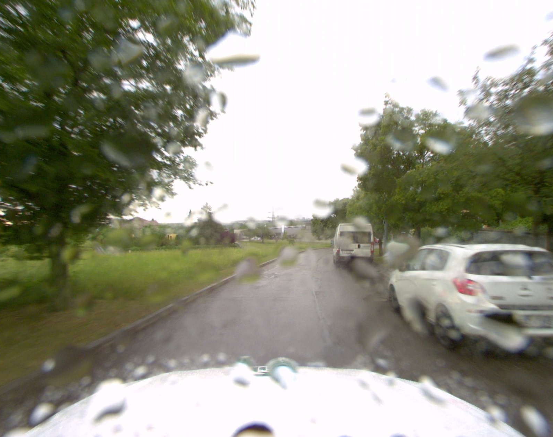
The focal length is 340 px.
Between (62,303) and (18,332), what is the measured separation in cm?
127

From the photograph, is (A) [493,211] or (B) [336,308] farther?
(A) [493,211]

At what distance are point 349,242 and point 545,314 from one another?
14.6 meters

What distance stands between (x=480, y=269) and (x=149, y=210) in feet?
27.4

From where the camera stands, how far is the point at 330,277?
13927 millimetres

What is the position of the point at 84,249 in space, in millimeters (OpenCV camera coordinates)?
(-3836, 610, 6515)

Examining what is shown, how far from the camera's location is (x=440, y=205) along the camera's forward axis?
461 inches

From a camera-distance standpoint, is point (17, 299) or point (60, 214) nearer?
point (60, 214)

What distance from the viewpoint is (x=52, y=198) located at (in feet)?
20.4

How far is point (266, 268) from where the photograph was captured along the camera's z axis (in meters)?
18.9

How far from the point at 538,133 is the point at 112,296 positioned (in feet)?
30.4

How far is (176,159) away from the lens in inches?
395

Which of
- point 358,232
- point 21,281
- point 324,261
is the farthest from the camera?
point 324,261

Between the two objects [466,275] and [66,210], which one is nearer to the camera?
[466,275]

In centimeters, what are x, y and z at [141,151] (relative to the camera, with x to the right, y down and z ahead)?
(-284, -138, 703)

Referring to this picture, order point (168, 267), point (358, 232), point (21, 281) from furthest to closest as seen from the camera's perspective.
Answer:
point (358, 232) → point (168, 267) → point (21, 281)

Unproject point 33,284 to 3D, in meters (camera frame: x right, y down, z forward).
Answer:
(-5.73, 1.54, 7.56)

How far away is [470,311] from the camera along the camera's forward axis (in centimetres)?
441

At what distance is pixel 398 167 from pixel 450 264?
9649 mm

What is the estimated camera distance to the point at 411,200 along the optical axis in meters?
12.7

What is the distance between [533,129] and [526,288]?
316cm

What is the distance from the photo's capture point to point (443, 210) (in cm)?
1171

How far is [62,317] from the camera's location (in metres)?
5.86
